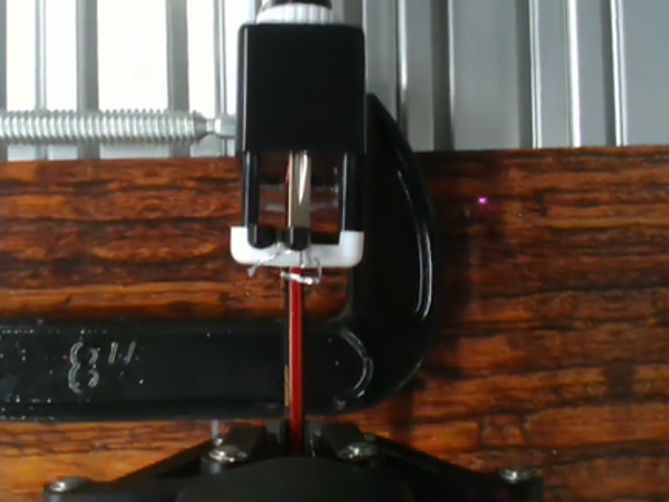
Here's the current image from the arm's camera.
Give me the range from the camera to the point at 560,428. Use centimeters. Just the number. 32.1
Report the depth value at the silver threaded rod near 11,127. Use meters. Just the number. 0.284
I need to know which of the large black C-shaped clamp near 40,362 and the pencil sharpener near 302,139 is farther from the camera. large black C-shaped clamp
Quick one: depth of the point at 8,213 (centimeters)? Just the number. 30.2
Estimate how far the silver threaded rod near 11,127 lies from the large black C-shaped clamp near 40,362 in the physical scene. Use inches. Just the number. 3.9
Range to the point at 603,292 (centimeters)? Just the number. 32.4
